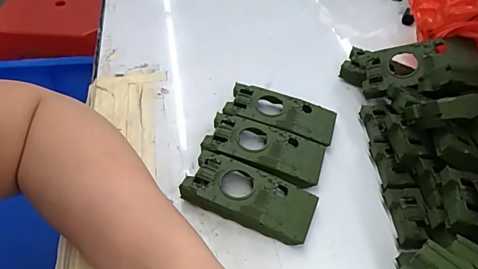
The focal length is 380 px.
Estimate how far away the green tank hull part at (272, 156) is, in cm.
34.5
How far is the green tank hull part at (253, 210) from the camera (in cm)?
31.3
